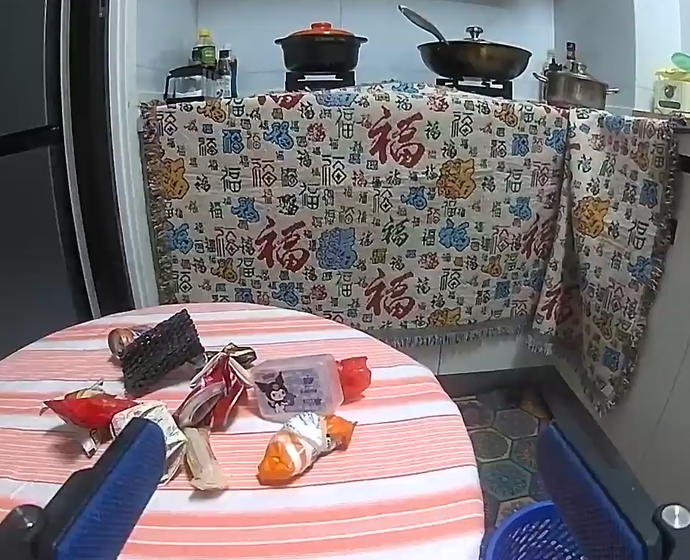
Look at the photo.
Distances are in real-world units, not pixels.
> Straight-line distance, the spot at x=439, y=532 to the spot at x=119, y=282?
around 88.3 centimetres
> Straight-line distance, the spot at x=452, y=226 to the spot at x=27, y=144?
around 100.2 centimetres
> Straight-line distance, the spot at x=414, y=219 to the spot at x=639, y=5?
around 90.9 centimetres
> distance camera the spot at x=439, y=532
around 33.4 centimetres
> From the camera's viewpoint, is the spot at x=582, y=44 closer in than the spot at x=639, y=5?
no
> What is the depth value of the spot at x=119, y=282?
around 94.8 centimetres
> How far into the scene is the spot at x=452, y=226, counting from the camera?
around 99.3 centimetres
